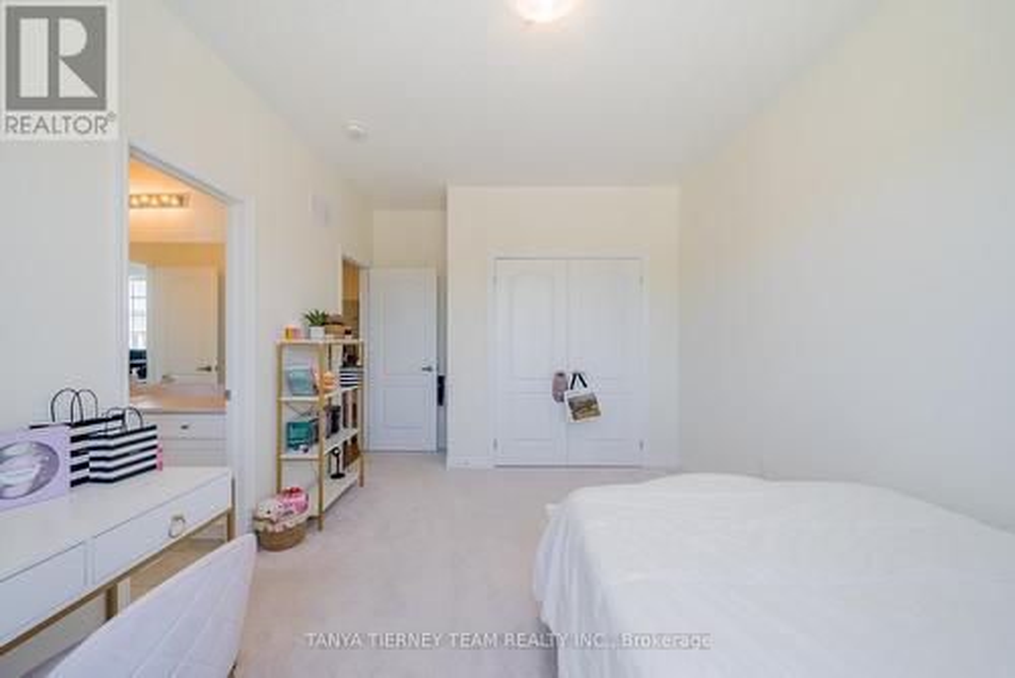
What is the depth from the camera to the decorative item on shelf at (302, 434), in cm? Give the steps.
Edges: (302, 417), (302, 452)
Physical span across the line of sight ≈ 22.0 cm
Apparent span = 452 − 417 = 35 px
Focal length ≈ 400 px
Depth = focal length × physical span / apparent span = 400 × 22.0 / 35 = 251.4 cm
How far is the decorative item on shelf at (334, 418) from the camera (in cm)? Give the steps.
Edges: (333, 404), (333, 434)
Physical span across the line of sight ≈ 21.5 cm
Apparent span = 434 − 404 = 30 px
Depth = focal length × physical span / apparent span = 400 × 21.5 / 30 = 286.7 cm
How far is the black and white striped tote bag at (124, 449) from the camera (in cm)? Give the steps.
Edges: (123, 408), (123, 480)
Physical span across the line of sight ≈ 22.9 cm
Apparent span = 480 − 408 = 72 px
Depth = focal length × physical span / apparent span = 400 × 22.9 / 72 = 127.2 cm
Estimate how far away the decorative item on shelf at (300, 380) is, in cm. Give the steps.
Edges: (283, 382), (316, 382)
Physical span across the line of sight ≈ 20.9 cm
Apparent span = 316 − 283 = 33 px
Depth = focal length × physical span / apparent span = 400 × 20.9 / 33 = 253.3 cm
